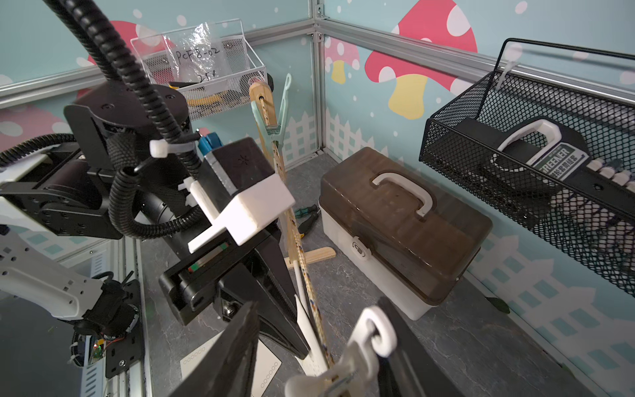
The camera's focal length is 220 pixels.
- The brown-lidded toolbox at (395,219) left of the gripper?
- No
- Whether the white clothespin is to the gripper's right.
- Yes
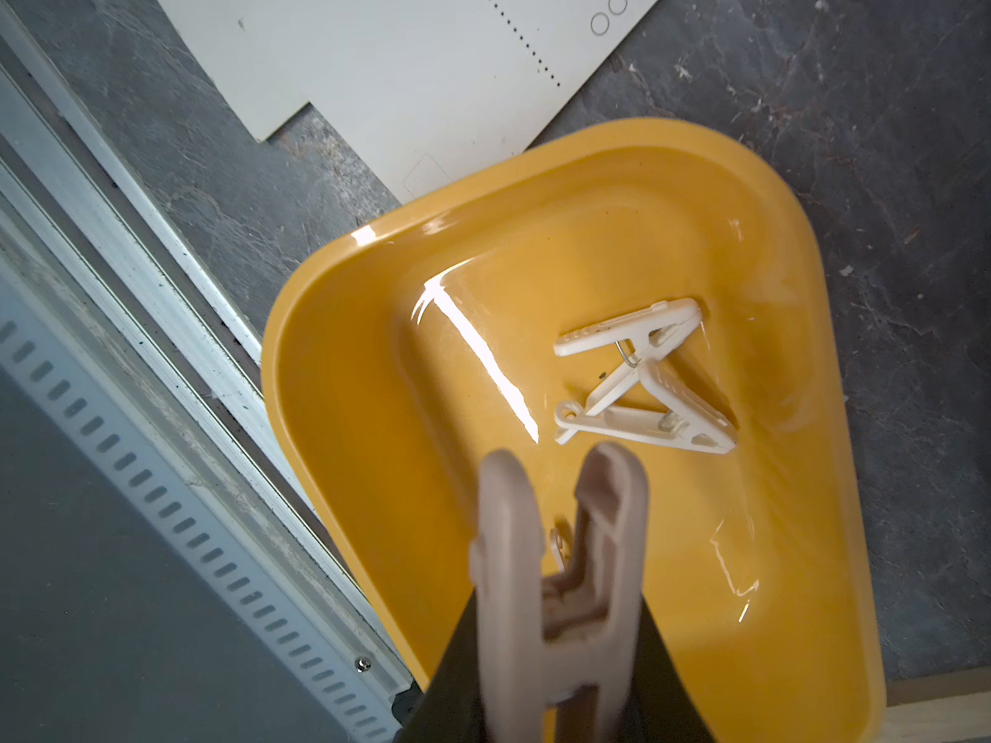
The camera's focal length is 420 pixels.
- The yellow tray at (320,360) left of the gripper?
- Yes
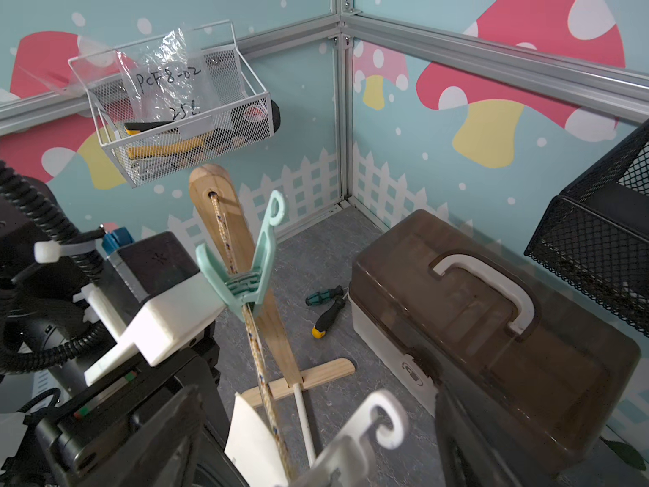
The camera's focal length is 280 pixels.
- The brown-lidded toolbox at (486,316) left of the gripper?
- No
